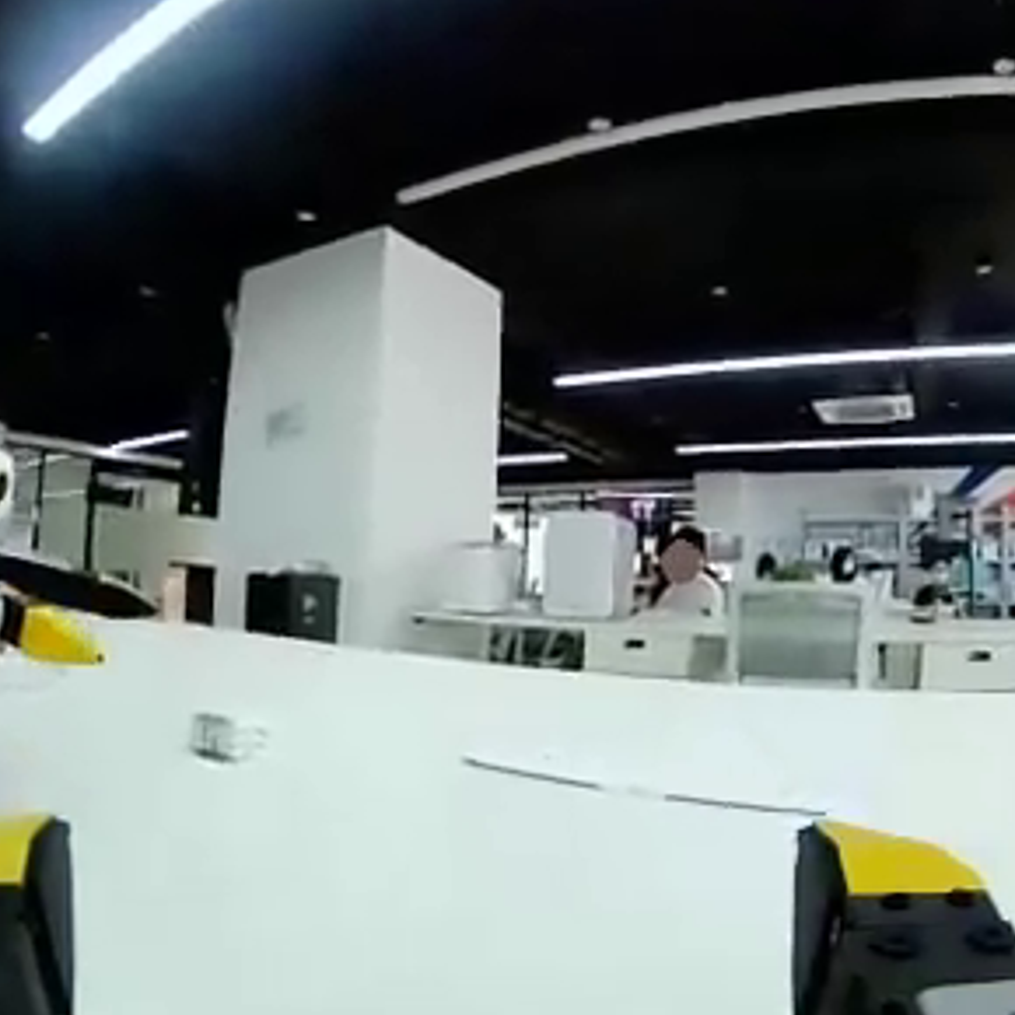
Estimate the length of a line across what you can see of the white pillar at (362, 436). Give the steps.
Physical size ≈ 142.6 cm
Opposite edges: (227, 430), (496, 442)
Size in the image = √((496 − 227)² + (442 − 430)²) = 269 px
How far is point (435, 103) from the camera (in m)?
2.638
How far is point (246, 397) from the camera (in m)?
3.789
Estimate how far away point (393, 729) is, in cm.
70.5
